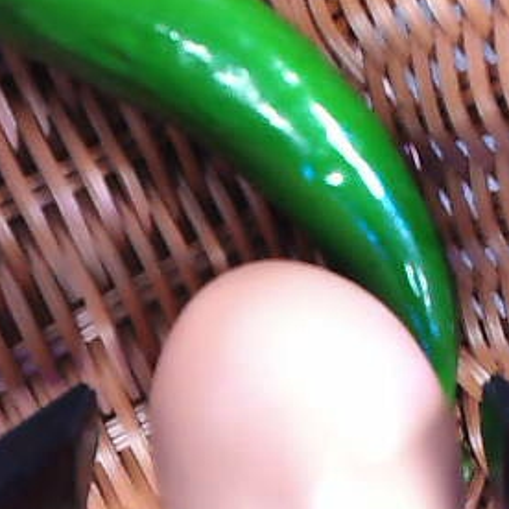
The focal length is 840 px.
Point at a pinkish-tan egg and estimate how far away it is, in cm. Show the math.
Pixel: (307, 452)
Opposite edges: (153, 451), (456, 451)
Size in the image = 456 - 153 = 303 px
True size ≈ 4.2 cm
Distance from the camera = focal length * true size / size in the image = 840 * 4.2 / 303 = 11.6 cm
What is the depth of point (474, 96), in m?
0.125
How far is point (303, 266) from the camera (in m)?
0.122
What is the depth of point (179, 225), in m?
0.142
